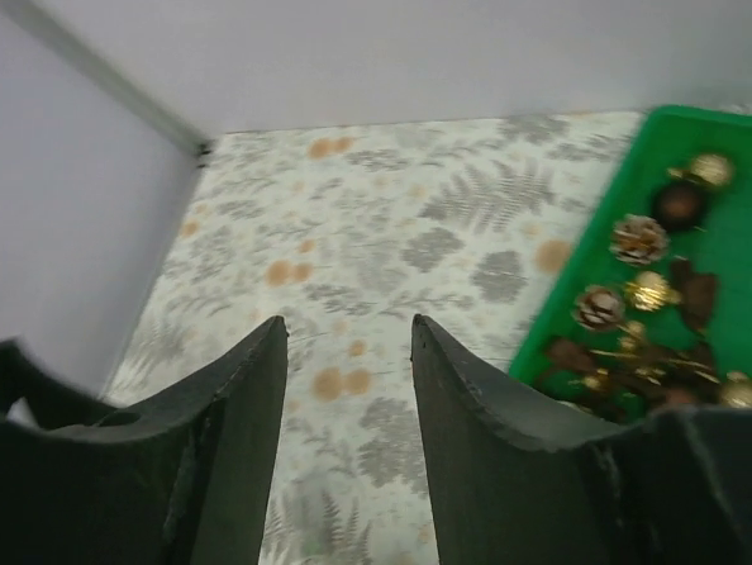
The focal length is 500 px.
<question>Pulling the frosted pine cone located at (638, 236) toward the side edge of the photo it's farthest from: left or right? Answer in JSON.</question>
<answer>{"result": "left"}</answer>
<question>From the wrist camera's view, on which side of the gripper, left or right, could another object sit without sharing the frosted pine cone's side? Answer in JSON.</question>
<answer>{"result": "left"}</answer>
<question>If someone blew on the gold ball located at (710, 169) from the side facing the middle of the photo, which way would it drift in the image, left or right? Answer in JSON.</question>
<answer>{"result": "right"}</answer>
